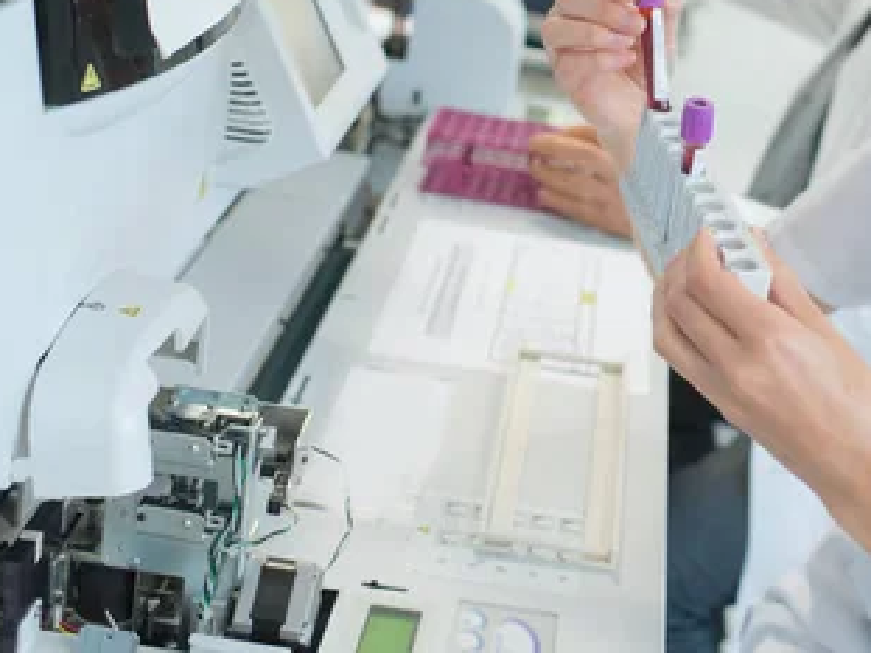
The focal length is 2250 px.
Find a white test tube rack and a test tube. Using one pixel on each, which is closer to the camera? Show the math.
White test tube rack: pixel (684, 208), depth ≈ 109.9 cm
Test tube: pixel (653, 40), depth ≈ 121.7 cm
Depths: 109.9 < 121.7
Answer: white test tube rack
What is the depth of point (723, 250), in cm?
105.8
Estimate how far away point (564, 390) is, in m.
1.329
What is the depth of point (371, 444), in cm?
124.9
